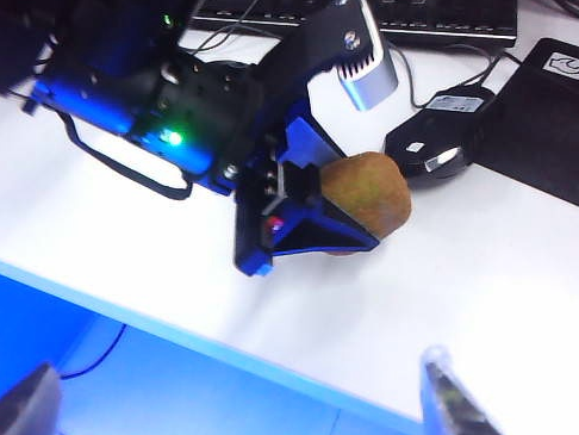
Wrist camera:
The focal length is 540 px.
Moving straight along its axis, the tool tip reaches the level of the kiwi after 208 mm.
To be in line with the kiwi, the fingertips should slide 56 mm to the right.
Relative to my fingers, the mouse is on my right.
